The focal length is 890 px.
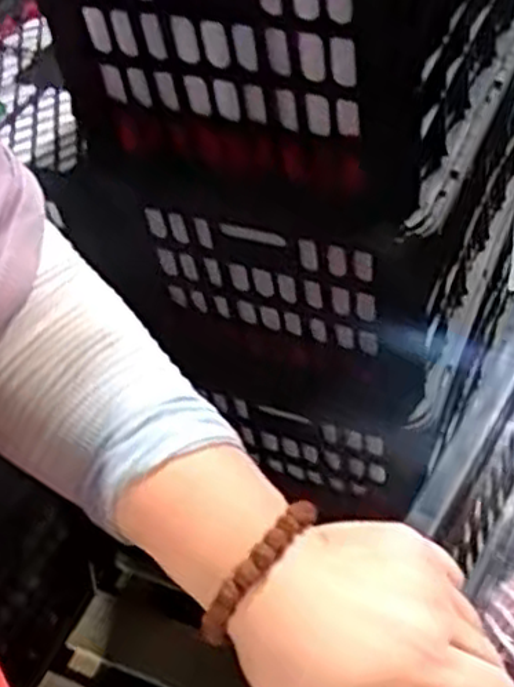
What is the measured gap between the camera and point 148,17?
0.683 meters

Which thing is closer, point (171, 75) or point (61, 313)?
point (61, 313)

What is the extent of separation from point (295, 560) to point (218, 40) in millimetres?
438

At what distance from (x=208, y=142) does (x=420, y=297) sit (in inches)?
9.15

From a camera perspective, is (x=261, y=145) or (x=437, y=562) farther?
(x=261, y=145)

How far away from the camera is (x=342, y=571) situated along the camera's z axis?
372mm

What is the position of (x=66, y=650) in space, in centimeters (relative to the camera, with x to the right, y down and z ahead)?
(-28.5, 46.2, 140.5)

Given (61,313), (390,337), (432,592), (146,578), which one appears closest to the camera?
(432,592)

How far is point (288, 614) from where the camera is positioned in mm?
364

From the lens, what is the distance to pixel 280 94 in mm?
684

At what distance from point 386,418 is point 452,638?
0.578 m

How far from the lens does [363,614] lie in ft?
1.178

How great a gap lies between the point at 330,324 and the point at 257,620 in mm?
523

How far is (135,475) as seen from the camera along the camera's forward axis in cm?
38.3

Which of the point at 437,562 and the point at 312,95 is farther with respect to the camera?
the point at 312,95

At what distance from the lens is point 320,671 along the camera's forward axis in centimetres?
35.5

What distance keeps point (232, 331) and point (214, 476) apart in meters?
0.588

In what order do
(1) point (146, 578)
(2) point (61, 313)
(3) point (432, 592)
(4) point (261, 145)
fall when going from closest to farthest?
(3) point (432, 592) < (2) point (61, 313) < (4) point (261, 145) < (1) point (146, 578)

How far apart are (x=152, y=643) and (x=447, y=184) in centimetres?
91.4

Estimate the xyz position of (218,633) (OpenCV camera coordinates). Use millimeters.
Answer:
(-15, 120, 379)

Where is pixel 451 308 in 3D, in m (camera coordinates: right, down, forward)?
(0.224, -0.040, 1.008)

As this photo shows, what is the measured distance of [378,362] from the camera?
35.46 inches

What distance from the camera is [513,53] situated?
918 mm
